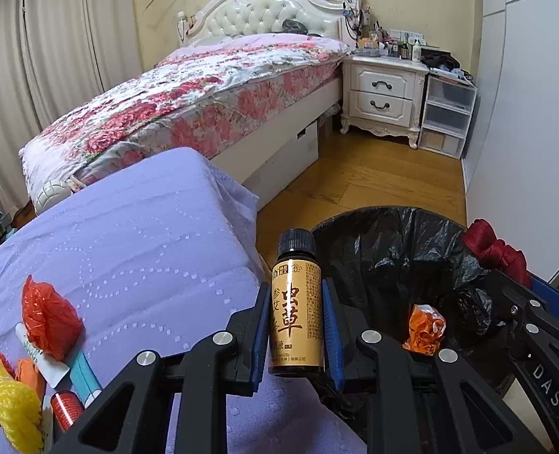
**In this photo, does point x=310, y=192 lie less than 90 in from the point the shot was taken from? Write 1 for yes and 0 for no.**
1

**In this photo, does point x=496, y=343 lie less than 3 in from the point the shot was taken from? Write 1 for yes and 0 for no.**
0

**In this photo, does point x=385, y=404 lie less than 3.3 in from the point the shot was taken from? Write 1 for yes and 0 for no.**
1

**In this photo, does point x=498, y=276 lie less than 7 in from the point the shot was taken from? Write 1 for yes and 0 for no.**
1

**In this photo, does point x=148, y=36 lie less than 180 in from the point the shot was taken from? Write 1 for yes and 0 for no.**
1

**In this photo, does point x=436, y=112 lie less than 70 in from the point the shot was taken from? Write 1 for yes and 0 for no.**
1

